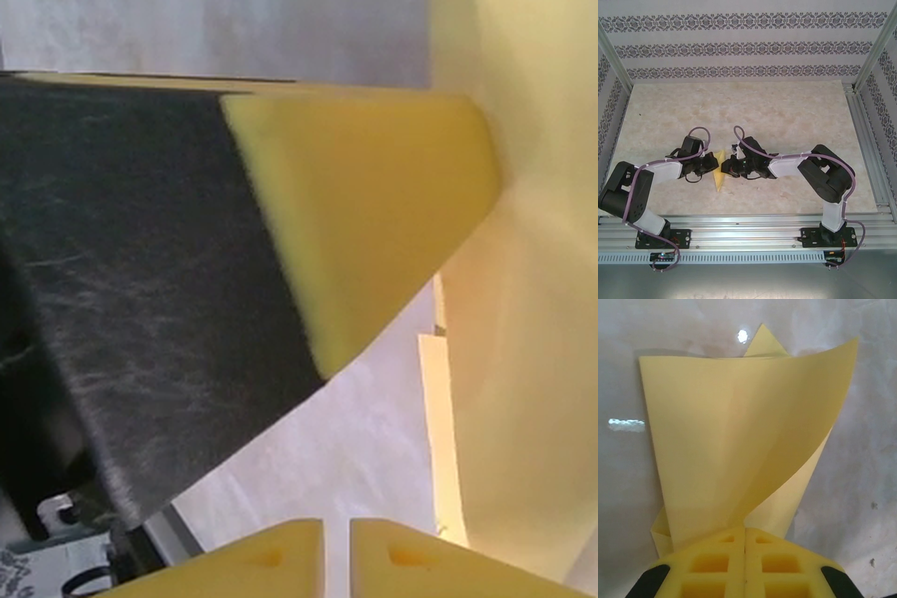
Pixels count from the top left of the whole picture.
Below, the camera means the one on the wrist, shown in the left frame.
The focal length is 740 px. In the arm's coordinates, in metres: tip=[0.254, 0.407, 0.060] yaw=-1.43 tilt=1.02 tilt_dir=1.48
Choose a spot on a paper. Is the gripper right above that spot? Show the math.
Paper: at (596, 99)
Where the gripper would land: (531, 477)
Error right in the image ≈ 0.008 m
Error up in the image ≈ 0.055 m
Image right, in the arm's axes = (cos(yaw), sin(yaw)) = (cos(-1.43), sin(-1.43)) = (0.140, -0.990)
Image up, in the arm's axes = (-sin(yaw), cos(yaw)) = (0.990, 0.140)
Move = error right · image right + error up · image up = 0.008 · (0.140, -0.990) + 0.055 · (0.990, 0.140) = (0.056, 0.000) m
New position = tip + move = (0.254, 0.407) + (0.056, 0.000) = (0.310, 0.407) m
Distance to move = √(0.056² + 0.000²) = 0.056 m
Lined up (within 0.02 m)? 0.056 ≥ 0.02, so no
